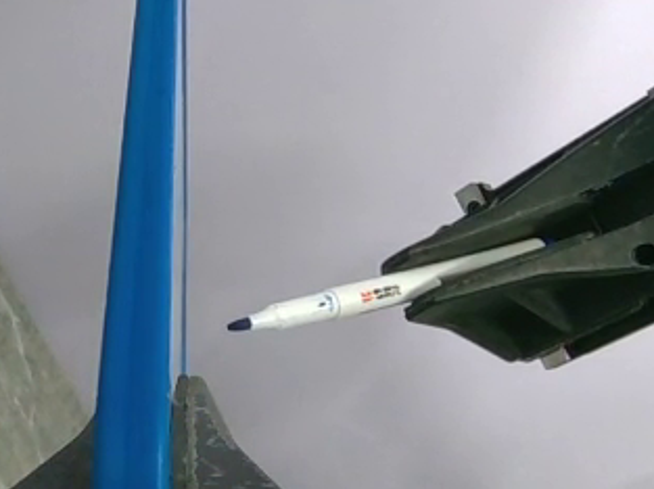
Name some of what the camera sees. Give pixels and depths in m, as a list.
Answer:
- marker [375, 297]: 0.254 m

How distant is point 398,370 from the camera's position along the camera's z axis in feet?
2.52

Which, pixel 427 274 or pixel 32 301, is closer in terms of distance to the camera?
pixel 427 274

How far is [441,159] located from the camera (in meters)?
0.75

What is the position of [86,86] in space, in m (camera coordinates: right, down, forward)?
(-0.221, -0.146, 0.738)

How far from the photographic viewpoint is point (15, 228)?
2.431 ft

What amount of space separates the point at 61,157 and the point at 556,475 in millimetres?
546

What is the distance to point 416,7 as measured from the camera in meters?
0.74

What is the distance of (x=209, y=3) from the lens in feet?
2.40

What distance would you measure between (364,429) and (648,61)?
403mm

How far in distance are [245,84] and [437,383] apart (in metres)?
0.32

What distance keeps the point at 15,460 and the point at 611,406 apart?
0.52 meters

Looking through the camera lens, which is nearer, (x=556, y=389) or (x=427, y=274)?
(x=427, y=274)

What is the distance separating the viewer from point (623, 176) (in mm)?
293

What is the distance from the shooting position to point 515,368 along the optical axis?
768 millimetres

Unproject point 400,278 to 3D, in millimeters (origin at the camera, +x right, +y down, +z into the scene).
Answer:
(22, 11, 262)

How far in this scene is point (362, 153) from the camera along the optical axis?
748 millimetres
